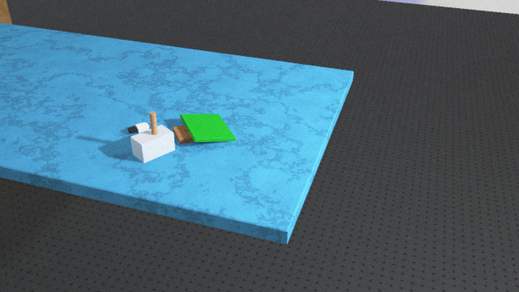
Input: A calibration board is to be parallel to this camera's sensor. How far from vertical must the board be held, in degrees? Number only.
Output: 32
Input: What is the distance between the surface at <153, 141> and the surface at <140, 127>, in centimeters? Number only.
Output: 10.9
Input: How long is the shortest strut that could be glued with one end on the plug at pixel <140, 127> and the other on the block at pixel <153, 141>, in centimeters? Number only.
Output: 5.8
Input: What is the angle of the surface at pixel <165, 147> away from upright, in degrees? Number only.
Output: 0
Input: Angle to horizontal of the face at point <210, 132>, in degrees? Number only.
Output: 11
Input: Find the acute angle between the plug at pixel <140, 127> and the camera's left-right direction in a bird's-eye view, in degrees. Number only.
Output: 34
